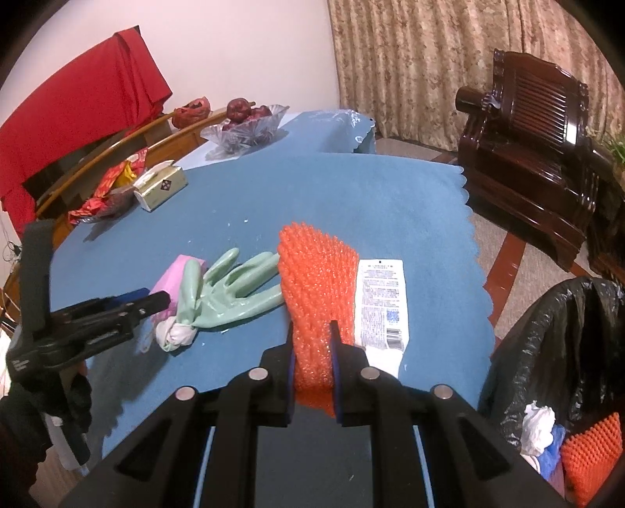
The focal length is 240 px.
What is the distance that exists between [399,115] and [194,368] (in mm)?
2339

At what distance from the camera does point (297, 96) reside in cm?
178.5

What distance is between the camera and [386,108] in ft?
5.93

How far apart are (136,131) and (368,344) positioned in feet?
4.56

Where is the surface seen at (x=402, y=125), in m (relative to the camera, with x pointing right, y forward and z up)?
(0.826, 1.821, 1.293)

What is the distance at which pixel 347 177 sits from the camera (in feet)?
1.18

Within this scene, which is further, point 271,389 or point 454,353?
point 454,353

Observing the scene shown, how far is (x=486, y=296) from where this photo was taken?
18.6cm

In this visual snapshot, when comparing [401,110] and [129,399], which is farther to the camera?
[401,110]

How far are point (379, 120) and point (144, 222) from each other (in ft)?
7.41

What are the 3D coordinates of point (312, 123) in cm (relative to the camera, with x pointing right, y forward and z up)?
(-0.1, 70.4, 47.8)

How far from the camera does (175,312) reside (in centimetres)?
20.7

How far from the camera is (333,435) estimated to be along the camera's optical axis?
0.436ft

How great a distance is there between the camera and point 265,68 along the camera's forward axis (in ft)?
4.70

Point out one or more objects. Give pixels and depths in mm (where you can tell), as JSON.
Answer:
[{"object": "flattened white tube", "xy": [383, 303], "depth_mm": 195}, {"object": "orange bumpy foam sleeve", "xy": [318, 281], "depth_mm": 152}, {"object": "dark wooden armchair", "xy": [535, 156]}, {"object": "black trash bag", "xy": [554, 351]}]

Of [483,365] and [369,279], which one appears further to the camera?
[369,279]

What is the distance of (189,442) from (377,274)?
0.20m

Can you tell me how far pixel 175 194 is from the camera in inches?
18.89
